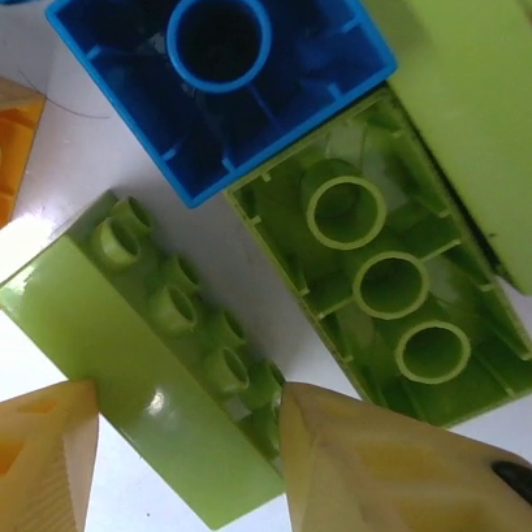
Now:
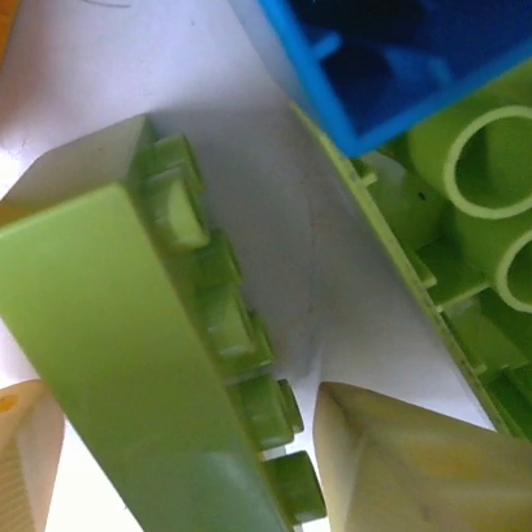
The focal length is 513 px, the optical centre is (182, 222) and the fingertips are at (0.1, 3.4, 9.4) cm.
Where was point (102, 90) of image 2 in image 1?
[95, 171]
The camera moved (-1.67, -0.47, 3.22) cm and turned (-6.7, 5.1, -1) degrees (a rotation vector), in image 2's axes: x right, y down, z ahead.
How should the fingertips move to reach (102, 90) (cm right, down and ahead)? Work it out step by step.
Match in image 1: (95, 171)
Lens distortion: small
With the camera's turn undone = (95, 171) rotated by (6.7, -5.1, 1) degrees = (46, 106)
Parallax in x = 46 − 102 = -56 px
Pixels from centre = 46 − 182 = -136 px
Depth = (focal length × move right − pixels from centre × move ahead) / parallax = (513 × (-1.67) − (-136) × 3.22) / (-56) = (-856.71 − (-437.92)) / (-56) = -418.79 / (-56) = 7.5 cm
Right of the camera = (x − centre x) × depth / focal length = (102 − 182) × 7.5 / 513 = -1.2 cm
Down from the camera = (y − centre y) × depth / focal length = (90 − 222) × 7.5 / 513 = -1.9 cm
Offset = (right, down, depth) − fingertips = (-1.2, -1.9, 7.5) − (0.1, 3.4, 9.4) = (-1.3, -5.3, -1.9) cm
If I closed now, would that point be between the fingertips? no
